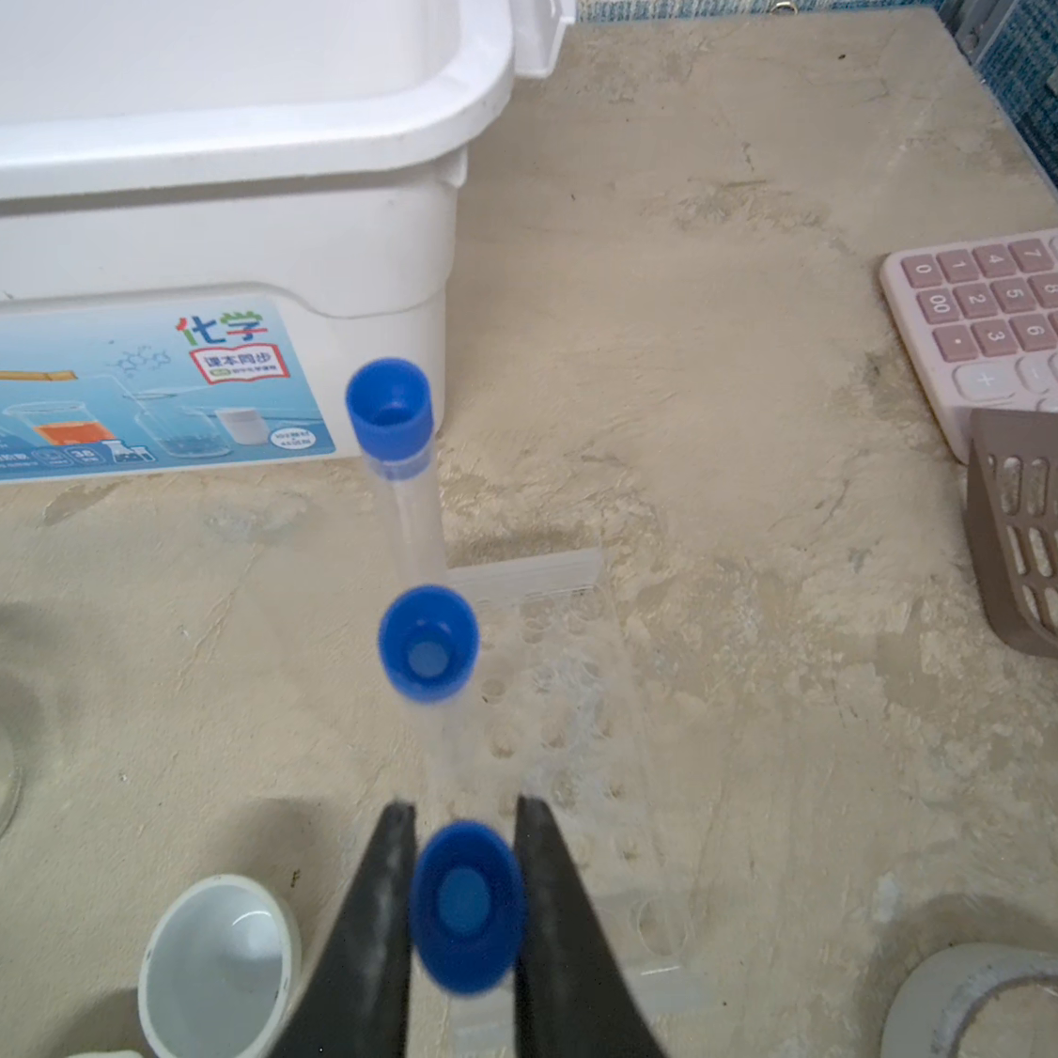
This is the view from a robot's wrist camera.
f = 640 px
Reading the photo left to right like a line of English text, do you come to the white plastic bin at column 14, row 206 before or after the photo's centre? Answer: before
If this were one lens of a stereo pair, which would show the larger disparity between left and right images: the test tube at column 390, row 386 or the blue cap at column 465, row 907? Answer: the blue cap
Suppose scene points in front of the lens get negative z values. Which object's z is the minimum of the two, the blue cap at column 465, row 907 or the test tube? Answer: the test tube
